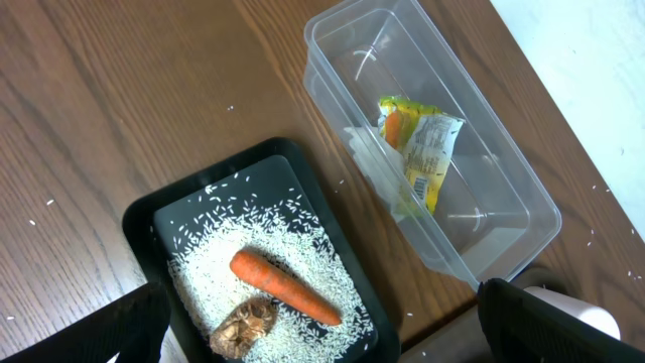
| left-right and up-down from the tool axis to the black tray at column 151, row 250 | 0.178 metres to the left / 0.138 metres down |
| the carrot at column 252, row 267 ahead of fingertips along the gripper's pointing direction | 0.189 metres |
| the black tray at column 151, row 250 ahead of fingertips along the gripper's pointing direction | 0.198 metres |
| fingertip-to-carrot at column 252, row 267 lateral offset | 0.073 metres to the left |
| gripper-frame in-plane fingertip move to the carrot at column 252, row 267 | 0.073 metres to the left / 0.152 metres down |
